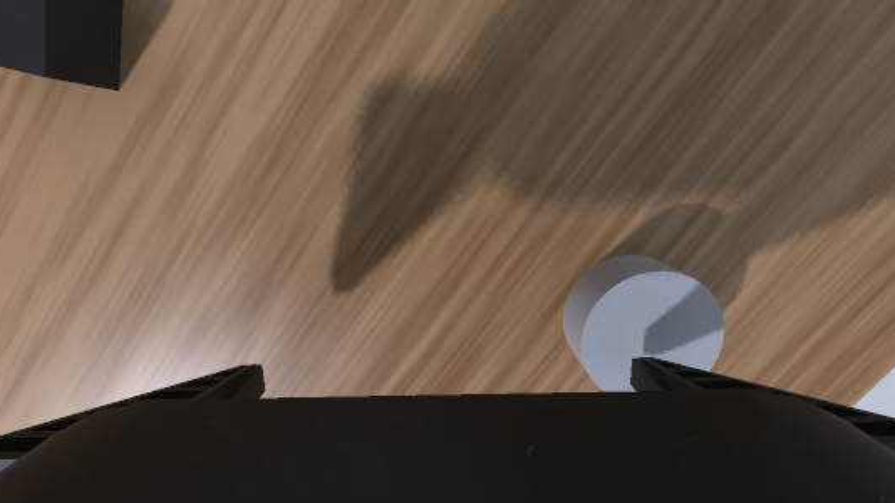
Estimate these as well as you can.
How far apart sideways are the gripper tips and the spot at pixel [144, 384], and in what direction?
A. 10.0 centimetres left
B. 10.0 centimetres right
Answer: A
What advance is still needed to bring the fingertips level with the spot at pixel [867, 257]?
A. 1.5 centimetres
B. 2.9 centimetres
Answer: B
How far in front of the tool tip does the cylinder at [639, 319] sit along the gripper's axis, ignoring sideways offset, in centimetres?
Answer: 0.7 centimetres
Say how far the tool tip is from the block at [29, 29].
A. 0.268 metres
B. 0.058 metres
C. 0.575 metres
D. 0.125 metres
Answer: D
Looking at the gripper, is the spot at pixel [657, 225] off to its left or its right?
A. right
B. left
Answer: A
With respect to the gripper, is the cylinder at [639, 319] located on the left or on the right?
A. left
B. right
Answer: B
